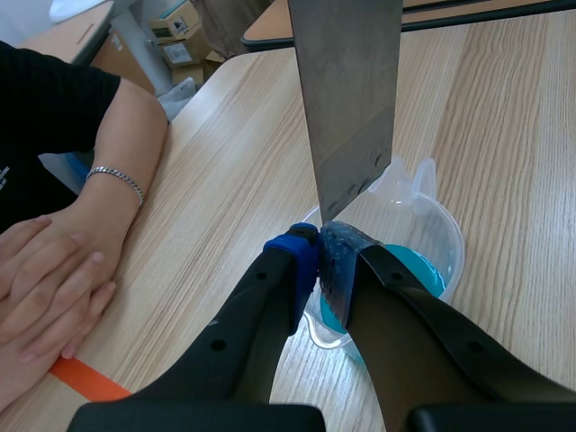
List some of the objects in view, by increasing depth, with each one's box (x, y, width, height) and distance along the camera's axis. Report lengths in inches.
clear plastic measuring cup: [304, 157, 160, 204], 8.5 in
orange tape strip: [50, 357, 81, 45], 11.9 in
silver chain bracelet: [86, 166, 58, 42], 15.8 in
cardboard box: [149, 0, 51, 43], 68.4 in
cardboard box: [158, 24, 53, 44], 69.9 in
cardboard box: [172, 59, 49, 27], 72.3 in

